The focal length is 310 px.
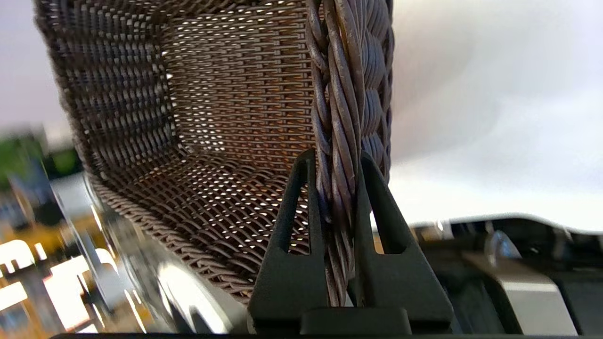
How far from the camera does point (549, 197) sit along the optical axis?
31.7 centimetres

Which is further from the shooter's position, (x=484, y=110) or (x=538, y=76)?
(x=484, y=110)

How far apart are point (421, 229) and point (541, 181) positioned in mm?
153

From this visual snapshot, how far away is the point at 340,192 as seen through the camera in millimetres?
117

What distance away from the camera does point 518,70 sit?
0.989 feet

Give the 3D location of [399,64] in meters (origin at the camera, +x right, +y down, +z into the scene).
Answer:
(0.119, -0.135, 0.377)

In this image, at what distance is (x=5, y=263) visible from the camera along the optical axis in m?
2.937

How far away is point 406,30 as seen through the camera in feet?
1.180

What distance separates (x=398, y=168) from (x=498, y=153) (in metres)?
0.122

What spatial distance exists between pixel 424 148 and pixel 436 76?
3.48 inches

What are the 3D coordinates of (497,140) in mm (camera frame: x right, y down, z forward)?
(213, -36, 332)

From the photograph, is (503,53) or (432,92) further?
(432,92)

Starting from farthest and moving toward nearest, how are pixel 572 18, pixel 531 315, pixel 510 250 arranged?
pixel 510 250
pixel 531 315
pixel 572 18

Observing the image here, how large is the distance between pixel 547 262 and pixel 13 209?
4.060m

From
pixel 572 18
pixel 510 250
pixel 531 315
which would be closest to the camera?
pixel 572 18

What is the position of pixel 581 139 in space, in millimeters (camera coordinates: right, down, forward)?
(263, -32, 286)

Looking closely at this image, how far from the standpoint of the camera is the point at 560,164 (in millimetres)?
302

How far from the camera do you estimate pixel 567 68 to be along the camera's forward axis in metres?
0.278

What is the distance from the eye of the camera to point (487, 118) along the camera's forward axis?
33.2 cm

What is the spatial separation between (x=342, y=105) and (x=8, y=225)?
4.059 meters

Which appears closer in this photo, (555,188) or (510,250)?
(555,188)

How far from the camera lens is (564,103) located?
0.941 ft

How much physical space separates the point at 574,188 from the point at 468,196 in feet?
0.322
